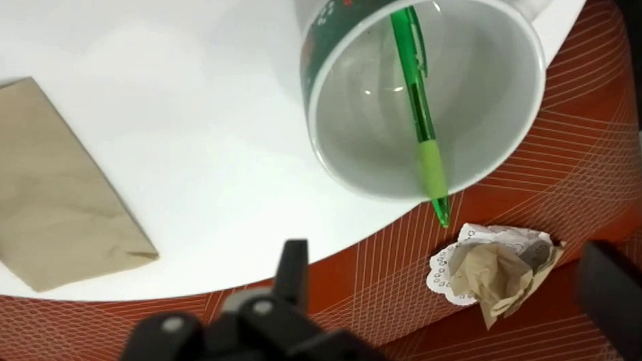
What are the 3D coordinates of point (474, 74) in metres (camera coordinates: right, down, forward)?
(0.093, -0.064, 0.302)

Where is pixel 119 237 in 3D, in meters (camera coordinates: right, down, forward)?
(-0.157, 0.045, 0.398)

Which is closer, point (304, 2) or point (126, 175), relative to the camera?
point (304, 2)

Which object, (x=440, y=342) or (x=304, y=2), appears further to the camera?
(x=440, y=342)

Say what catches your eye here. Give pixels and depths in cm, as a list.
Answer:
- pen [413, 81]: 27.7 cm
- mug cup [487, 85]: 29.4 cm

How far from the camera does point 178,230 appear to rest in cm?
40.3

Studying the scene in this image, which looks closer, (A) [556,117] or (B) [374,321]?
(A) [556,117]

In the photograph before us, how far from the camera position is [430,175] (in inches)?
10.99

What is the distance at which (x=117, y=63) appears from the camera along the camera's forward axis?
30.8 centimetres

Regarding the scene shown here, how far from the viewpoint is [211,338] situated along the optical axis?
4.42 inches

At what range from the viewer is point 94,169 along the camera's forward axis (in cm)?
35.4

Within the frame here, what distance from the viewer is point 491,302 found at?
0.917m

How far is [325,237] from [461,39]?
0.212 meters

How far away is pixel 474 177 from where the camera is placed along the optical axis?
11.56 inches

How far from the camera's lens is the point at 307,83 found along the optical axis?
25.6cm

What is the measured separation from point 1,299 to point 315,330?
0.966m

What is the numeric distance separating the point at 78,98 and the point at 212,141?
84mm

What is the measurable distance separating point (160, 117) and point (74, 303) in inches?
28.82
